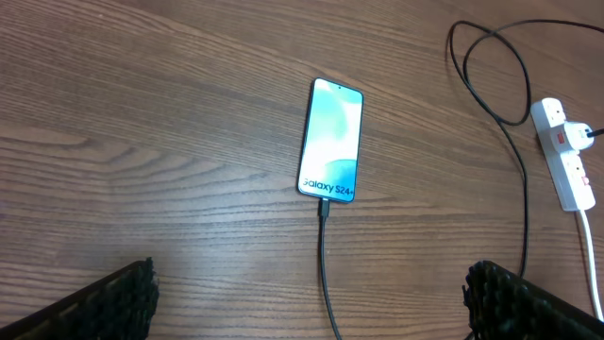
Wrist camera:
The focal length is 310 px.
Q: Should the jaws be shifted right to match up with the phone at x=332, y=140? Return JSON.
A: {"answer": true}
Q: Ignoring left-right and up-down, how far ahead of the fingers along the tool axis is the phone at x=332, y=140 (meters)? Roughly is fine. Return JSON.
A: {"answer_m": 0.30}
